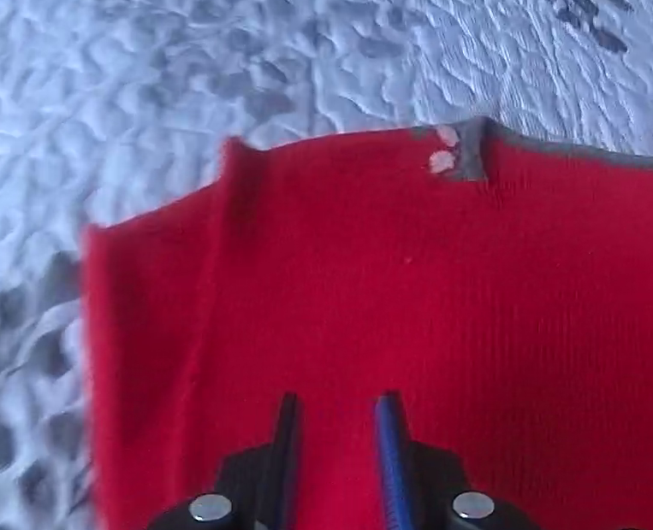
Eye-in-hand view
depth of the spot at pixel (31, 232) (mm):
219
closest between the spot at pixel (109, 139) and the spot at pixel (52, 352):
spot at pixel (52, 352)
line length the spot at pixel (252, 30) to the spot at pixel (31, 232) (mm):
169
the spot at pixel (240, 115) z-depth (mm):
257
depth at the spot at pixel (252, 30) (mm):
287
